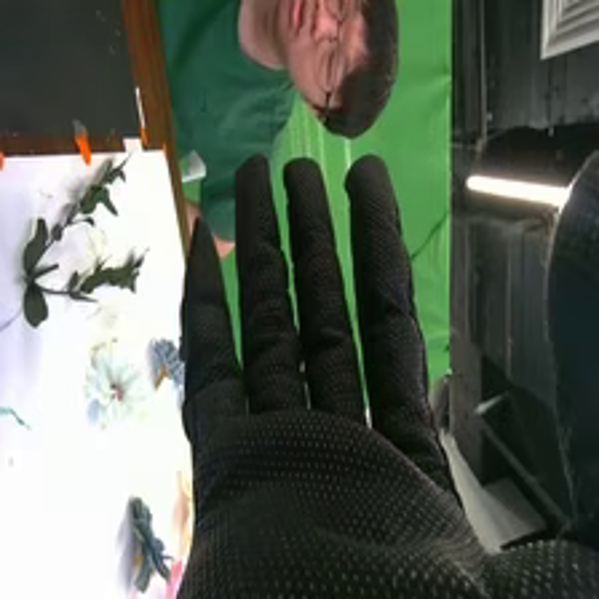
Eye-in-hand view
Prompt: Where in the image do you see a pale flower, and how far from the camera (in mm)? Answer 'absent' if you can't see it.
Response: (116,383), 232 mm

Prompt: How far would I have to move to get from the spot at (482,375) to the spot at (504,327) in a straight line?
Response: around 498 mm

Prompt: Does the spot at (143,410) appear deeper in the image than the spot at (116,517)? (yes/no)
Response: yes

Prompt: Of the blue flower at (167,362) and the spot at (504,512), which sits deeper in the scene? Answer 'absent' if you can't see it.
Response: the spot at (504,512)

